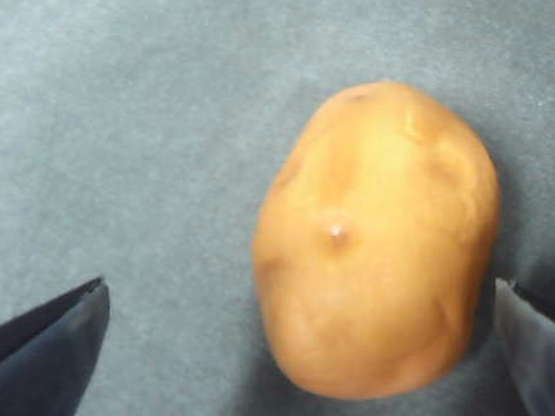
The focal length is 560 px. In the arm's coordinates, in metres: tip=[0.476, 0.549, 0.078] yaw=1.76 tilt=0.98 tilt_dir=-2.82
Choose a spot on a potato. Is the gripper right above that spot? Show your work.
Potato: pixel (377, 234)
Where the gripper would land: (312, 292)
Gap right in the picture: about 0.017 m
Gap up in the picture: about 0.007 m
Picture right, in the arm's axes = (cos(yaw), sin(yaw)) = (cos(1.76), sin(1.76)) = (-0.188, 0.982)
Picture up, in the arm's axes = (-sin(yaw), cos(yaw)) = (-0.982, -0.188)
Move = gap right * picture right + gap up * picture up = 0.017 * (-0.188, 0.982) + 0.007 * (-0.982, -0.188) = (-0.010, 0.015) m
Target = tip + move = (0.476, 0.549) + (-0.010, 0.015) = (0.466, 0.564) m
Length of the move = sqrt((-0.010)^2 + 0.015^2) = 0.018 m
Lined up (within 0.02 m)? 0.018 < 0.02, so yes
